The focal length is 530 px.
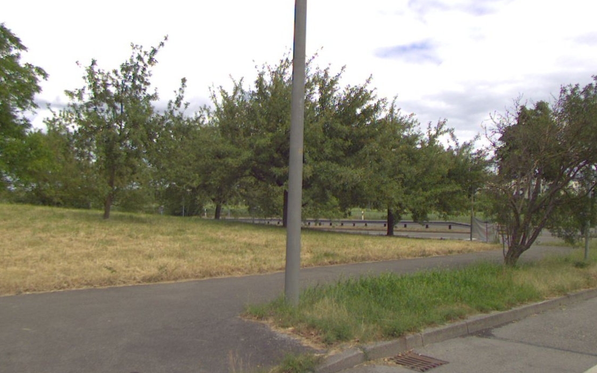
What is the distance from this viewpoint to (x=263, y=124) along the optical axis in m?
17.7

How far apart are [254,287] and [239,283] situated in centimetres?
53

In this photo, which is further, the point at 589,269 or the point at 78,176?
the point at 78,176

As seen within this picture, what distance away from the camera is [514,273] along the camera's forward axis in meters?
9.42

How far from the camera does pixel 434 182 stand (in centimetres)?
2488

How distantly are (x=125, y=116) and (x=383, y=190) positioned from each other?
10.3 meters

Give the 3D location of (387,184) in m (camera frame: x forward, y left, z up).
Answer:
(20.06, -3.27, 0.07)

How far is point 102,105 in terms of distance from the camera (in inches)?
613

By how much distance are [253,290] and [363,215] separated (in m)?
52.3

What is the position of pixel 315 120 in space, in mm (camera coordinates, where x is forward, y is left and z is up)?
(18886, -560, 2220)

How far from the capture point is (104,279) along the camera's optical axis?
8.41 metres

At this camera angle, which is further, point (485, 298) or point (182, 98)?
point (182, 98)

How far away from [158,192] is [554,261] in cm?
2401

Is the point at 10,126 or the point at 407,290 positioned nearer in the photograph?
the point at 407,290

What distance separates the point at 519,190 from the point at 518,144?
1934 millimetres

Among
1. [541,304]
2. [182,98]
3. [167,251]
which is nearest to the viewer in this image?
[541,304]

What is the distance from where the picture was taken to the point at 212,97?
20.0 meters

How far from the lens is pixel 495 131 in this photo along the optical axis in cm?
1124

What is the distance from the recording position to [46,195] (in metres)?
30.8

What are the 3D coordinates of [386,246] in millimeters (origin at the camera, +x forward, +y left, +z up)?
(15188, -2468, -1644)

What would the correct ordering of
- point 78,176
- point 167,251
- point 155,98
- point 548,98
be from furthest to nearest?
point 78,176 → point 155,98 → point 167,251 → point 548,98

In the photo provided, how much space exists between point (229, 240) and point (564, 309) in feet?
25.6

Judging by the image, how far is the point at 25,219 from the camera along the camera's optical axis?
1307 centimetres
